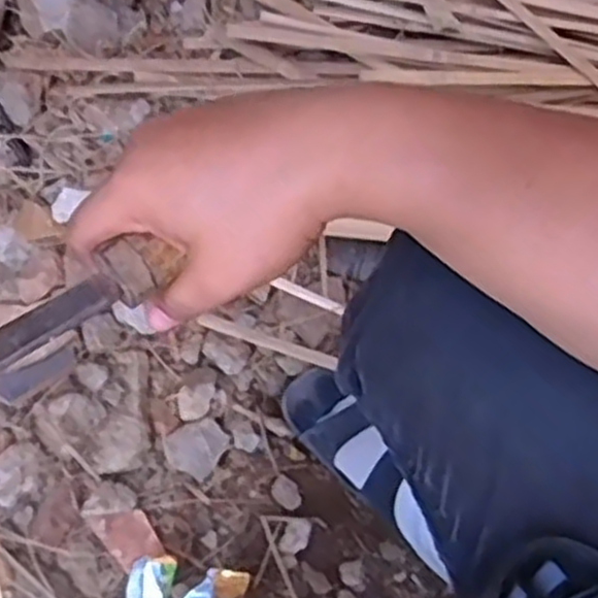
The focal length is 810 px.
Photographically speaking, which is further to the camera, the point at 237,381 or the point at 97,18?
the point at 97,18

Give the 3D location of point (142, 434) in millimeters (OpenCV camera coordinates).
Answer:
(-147, 126, 771)

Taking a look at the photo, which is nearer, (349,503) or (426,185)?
(426,185)

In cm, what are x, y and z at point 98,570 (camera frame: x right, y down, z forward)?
(-18.0, 24.1, 74.5)

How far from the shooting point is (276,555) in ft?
2.474

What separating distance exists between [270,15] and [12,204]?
327 mm

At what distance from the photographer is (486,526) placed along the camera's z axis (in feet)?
1.336

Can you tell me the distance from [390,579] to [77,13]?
685mm

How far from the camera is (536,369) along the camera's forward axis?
38.5cm

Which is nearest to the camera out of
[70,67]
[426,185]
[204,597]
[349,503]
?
[426,185]

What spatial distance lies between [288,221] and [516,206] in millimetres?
88

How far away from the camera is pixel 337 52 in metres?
0.847

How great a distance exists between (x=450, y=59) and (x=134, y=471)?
1.661 feet

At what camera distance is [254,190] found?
31.6 centimetres

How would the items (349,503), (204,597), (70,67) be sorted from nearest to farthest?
(204,597)
(349,503)
(70,67)

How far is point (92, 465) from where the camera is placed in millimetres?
764

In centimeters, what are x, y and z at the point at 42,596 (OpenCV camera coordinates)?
(-21.9, 25.3, 71.3)

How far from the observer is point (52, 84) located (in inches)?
34.10

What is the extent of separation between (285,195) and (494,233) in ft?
0.273

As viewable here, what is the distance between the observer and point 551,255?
31.4cm

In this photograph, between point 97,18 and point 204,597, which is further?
point 97,18

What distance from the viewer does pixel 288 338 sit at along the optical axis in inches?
32.03
